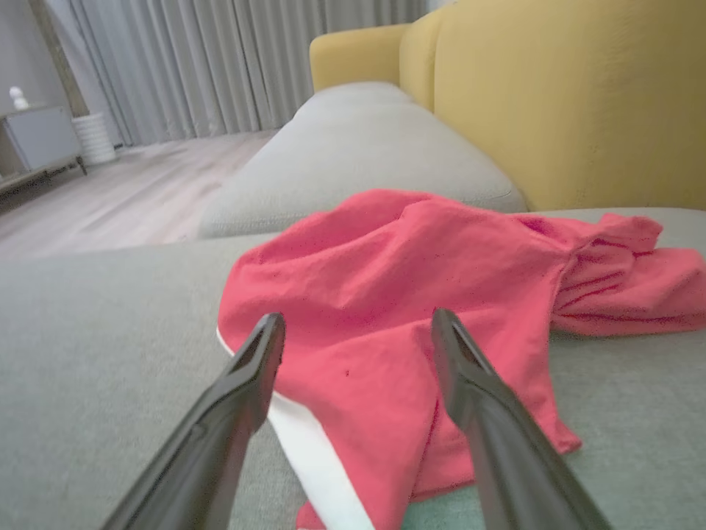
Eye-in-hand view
Q1. Straight-line distance, pixel [395, 480] to pixel [272, 150]? [millimeters]
A1. ~865 mm

Q2. Straight-line distance, pixel [590, 216] to pixel [667, 359]? [millimeters]
A2. ~223 mm

Q3. Straight-line distance, pixel [118, 356] to pixel [54, 361]? [millimeters]
A3. ~50 mm

Q4. is pixel [272, 150] more distant from the lens than pixel [211, 251]
Reply YES or NO.
A4. YES

Q5. In terms of distance to the camera, which is greater: pixel [118, 356] or pixel [590, 216]?
A5. Pixel [590, 216], by depth.

Q6. Estimate the distance between the camera and pixel [54, 361]. [millimeters]
A6. Somewhere near 245 mm.

Q7. Work out how far pixel [667, 359] is from the camera's viewpoint. [millimeters]
A7. It's roughly 197 mm from the lens.

